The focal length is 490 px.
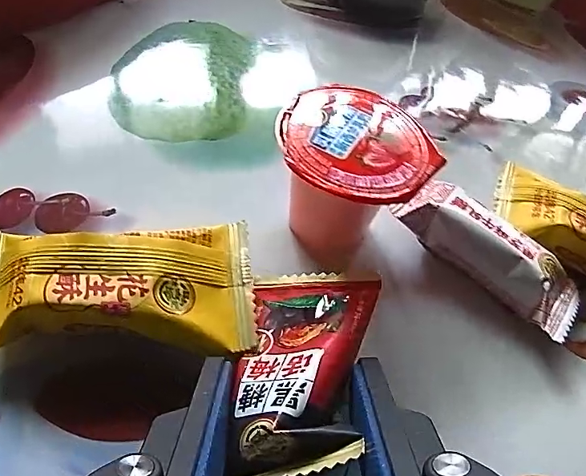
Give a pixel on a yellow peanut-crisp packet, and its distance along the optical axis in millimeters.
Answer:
(112, 288), 121 millimeters

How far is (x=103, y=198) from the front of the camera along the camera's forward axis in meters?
0.161

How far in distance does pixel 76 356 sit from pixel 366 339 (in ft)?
0.278

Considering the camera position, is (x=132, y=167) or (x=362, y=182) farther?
(x=132, y=167)

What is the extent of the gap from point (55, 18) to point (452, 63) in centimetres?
21.5

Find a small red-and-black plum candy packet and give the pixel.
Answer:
(297, 374)

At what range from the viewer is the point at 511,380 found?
141mm

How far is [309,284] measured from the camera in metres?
0.131

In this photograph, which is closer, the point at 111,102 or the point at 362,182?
the point at 362,182

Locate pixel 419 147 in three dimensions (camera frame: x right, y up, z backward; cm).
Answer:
(3.7, 2.6, -13.8)

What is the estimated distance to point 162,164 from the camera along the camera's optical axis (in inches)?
6.82

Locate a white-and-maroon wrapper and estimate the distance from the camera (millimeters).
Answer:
[488, 247], 150 millimeters

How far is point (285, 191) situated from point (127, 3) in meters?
0.160

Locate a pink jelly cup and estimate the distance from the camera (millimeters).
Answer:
(337, 191), 122 millimeters

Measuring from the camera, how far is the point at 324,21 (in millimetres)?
252

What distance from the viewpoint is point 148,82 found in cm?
20.0

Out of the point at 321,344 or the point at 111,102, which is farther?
the point at 111,102

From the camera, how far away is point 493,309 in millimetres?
156

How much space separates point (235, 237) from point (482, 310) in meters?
0.085

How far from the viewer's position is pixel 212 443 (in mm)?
87

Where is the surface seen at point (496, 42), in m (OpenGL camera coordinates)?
(0.128, 0.124, -0.275)
